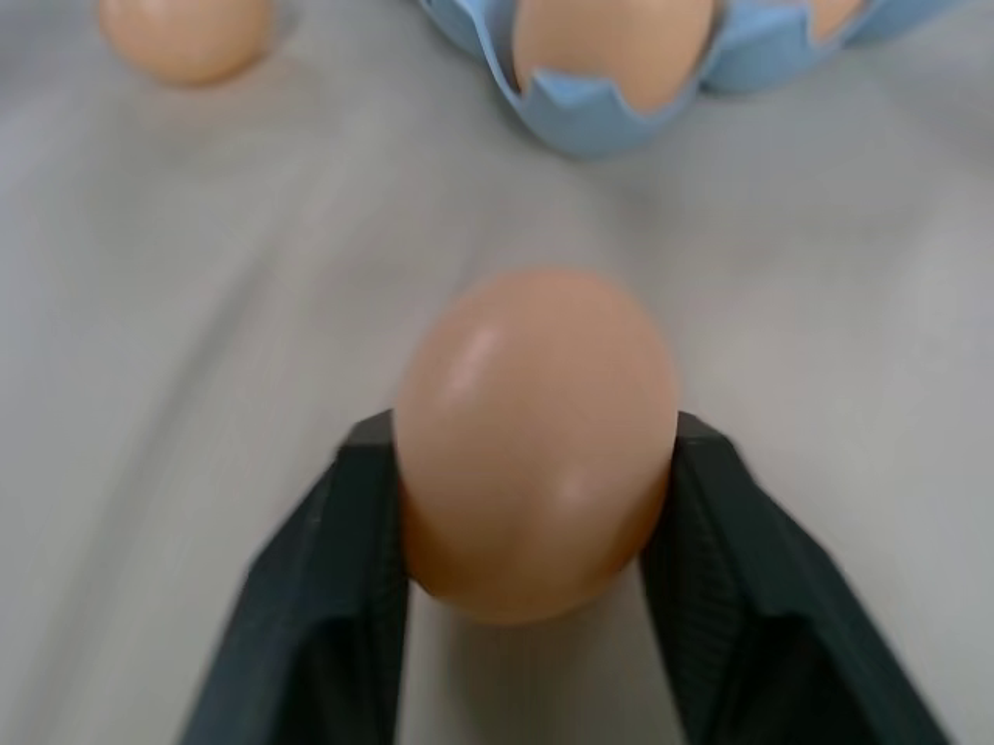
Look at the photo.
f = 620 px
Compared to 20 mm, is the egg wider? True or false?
True
